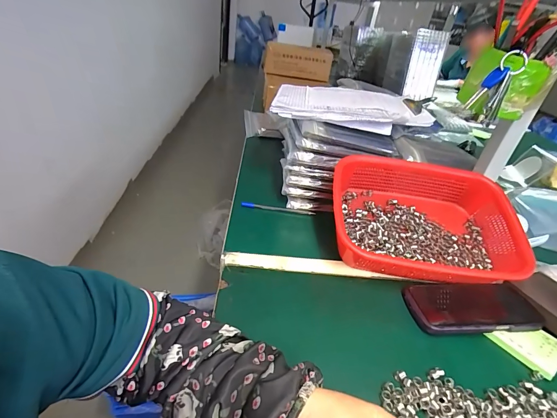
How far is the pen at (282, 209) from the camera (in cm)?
60.2
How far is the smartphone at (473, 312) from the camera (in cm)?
42.8
